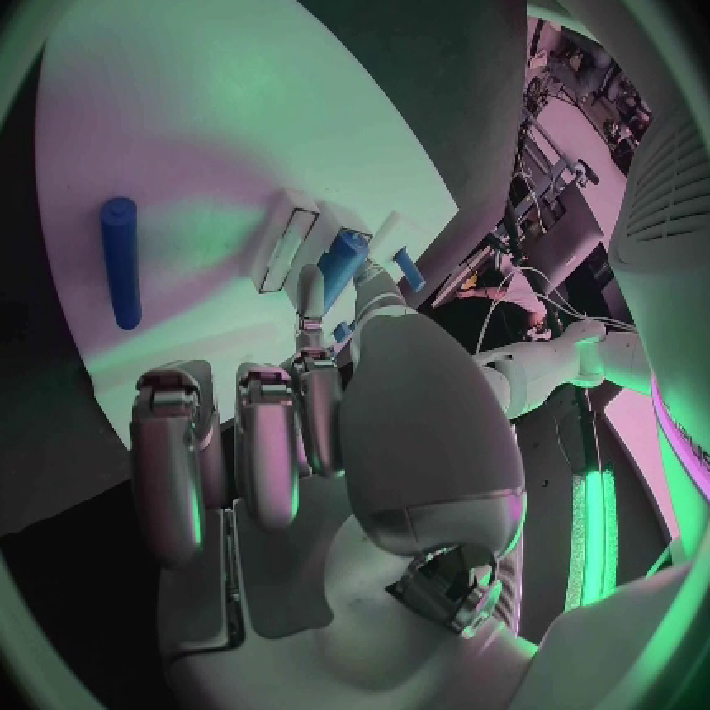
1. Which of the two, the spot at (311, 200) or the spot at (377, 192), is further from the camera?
the spot at (377, 192)
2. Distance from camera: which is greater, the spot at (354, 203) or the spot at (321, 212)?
the spot at (354, 203)
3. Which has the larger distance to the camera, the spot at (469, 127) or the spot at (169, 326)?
the spot at (469, 127)
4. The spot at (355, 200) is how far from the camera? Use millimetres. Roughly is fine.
142 mm
